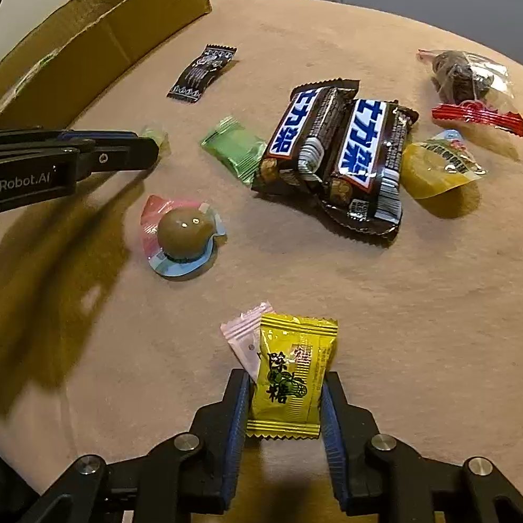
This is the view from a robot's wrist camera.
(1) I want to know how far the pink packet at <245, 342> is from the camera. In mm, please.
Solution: The distance from the camera to the pink packet at <245, 342> is 131 mm.
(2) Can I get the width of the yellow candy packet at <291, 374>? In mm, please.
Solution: The width across the yellow candy packet at <291, 374> works out to 24 mm.
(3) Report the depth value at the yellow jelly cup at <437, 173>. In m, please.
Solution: The camera is separated from the yellow jelly cup at <437, 173> by 0.126 m.
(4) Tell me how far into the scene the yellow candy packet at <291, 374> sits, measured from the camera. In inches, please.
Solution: The z-distance from the camera to the yellow candy packet at <291, 374> is 4.4 in.
